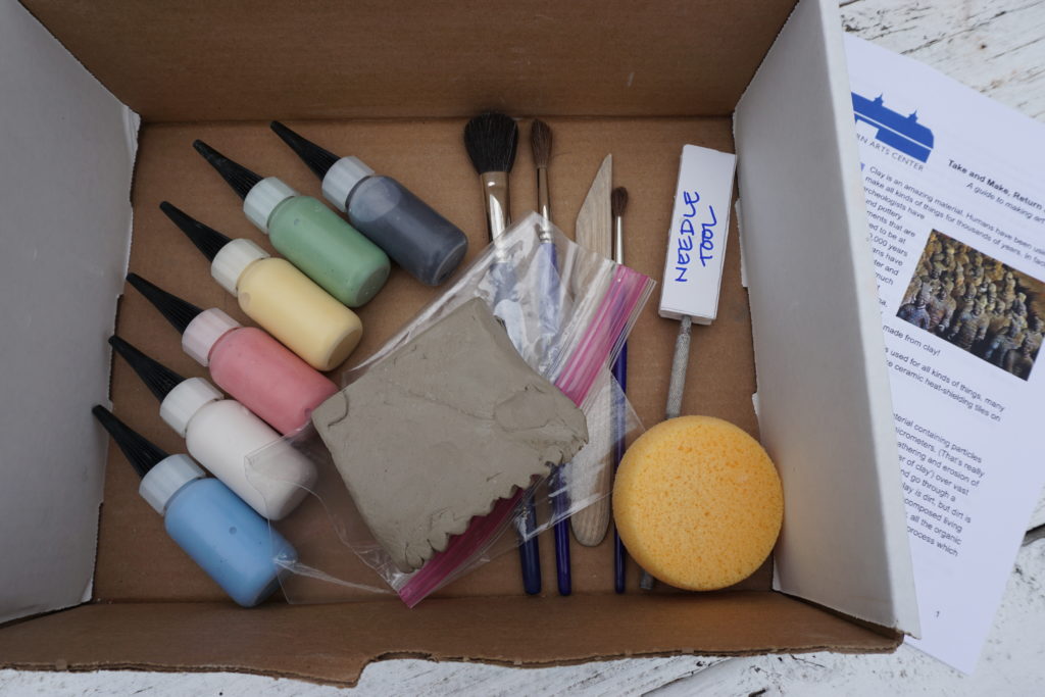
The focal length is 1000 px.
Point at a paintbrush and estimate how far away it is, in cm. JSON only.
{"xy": [493, 183], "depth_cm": 46.2}
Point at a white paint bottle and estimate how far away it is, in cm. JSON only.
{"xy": [226, 437], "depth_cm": 41.8}
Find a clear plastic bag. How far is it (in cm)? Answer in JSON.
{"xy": [554, 343], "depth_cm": 44.5}
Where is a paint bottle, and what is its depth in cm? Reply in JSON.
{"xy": [245, 361], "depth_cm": 42.4}
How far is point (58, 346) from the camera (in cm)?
42.3
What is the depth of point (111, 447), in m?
0.450
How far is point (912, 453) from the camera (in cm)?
47.4
